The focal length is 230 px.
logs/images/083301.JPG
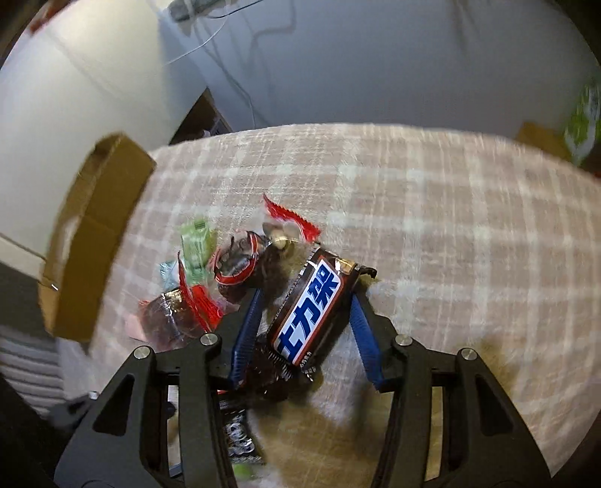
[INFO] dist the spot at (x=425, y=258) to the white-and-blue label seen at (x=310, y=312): 7.2 cm
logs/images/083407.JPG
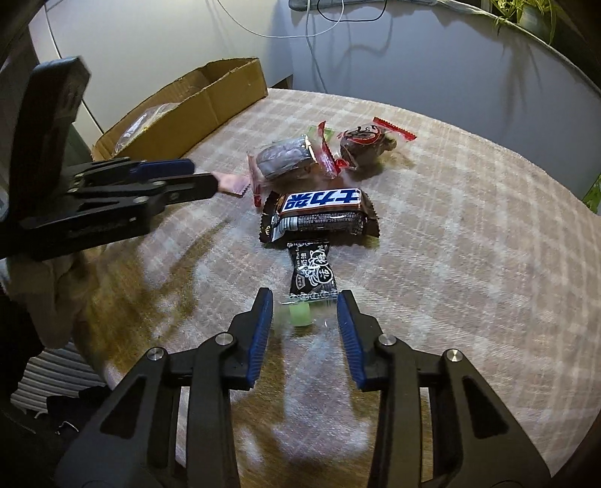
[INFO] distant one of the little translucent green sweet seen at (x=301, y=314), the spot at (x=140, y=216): the little translucent green sweet seen at (x=301, y=314)
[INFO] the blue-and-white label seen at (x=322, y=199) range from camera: 15.2 cm
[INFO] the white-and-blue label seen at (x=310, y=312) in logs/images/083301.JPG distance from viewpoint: 10.5 cm
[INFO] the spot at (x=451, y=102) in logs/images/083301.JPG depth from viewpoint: 43.7 cm
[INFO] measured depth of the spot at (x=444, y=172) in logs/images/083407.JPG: 17.6 cm
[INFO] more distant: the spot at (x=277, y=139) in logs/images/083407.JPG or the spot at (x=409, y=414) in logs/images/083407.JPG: the spot at (x=277, y=139) in logs/images/083407.JPG
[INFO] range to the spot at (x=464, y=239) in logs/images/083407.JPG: 14.1 cm
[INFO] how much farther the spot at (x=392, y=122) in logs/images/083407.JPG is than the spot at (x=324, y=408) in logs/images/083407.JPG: 12.5 cm
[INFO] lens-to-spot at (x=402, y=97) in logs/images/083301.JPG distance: 48.4 cm
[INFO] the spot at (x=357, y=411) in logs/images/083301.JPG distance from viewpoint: 9.8 cm
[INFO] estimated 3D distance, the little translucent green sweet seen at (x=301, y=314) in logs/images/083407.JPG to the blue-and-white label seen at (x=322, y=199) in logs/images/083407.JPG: 7.5 cm
